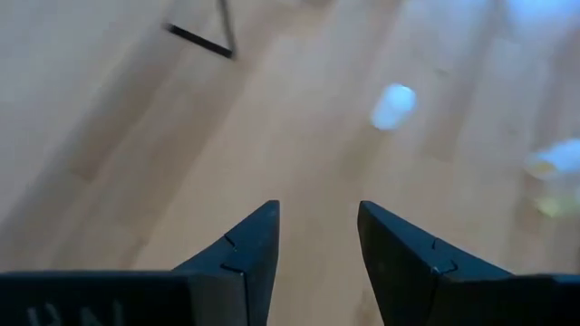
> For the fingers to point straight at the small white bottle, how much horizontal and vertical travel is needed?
10.0 cm to the right, 0.7 cm up
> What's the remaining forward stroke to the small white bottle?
23.6 cm
